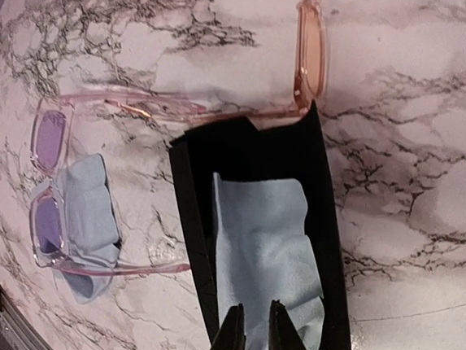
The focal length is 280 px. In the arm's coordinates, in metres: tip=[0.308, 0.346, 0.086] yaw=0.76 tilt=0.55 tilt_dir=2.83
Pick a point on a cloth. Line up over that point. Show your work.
Cloth: at (264, 258)
Going straight down, the gripper lands at: (286, 269)
Gap right in the picture ≈ -0.013 m
Gap up in the picture ≈ 0.007 m
Picture right, in the arm's axes = (cos(yaw), sin(yaw)) = (cos(0.76), sin(0.76)) = (0.725, 0.689)
Picture up, in the arm's axes = (-sin(yaw), cos(yaw)) = (-0.689, 0.725)
Move = gap right * picture right + gap up * picture up = -0.013 * (0.725, 0.689) + 0.007 * (-0.689, 0.725) = (-0.014, -0.004) m
New position = tip + move = (0.308, 0.346) + (-0.014, -0.004) = (0.294, 0.342) m
Distance to move = sqrt((-0.014)^2 + (-0.004)^2) = 0.015 m
Lined up to begin with (within 0.02 m)? 0.015 < 0.02, so yes
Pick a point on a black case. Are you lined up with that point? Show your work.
Black case: at (230, 148)
Going straight down, the gripper lands at: (286, 269)
Gap right in the picture ≈ -0.031 m
Gap up in the picture ≈ 0.069 m
Picture right, in the arm's axes = (cos(yaw), sin(yaw)) = (cos(0.76), sin(0.76)) = (0.725, 0.689)
Picture up, in the arm's axes = (-sin(yaw), cos(yaw)) = (-0.689, 0.725)
Move = gap right * picture right + gap up * picture up = -0.031 * (0.725, 0.689) + 0.069 * (-0.689, 0.725) = (-0.070, 0.029) m
New position = tip + move = (0.308, 0.346) + (-0.070, 0.029) = (0.238, 0.375) m
Distance to move = sqrt((-0.070)^2 + 0.029^2) = 0.076 m
Lined up (within 0.02 m)? 0.076 >= 0.02, so no
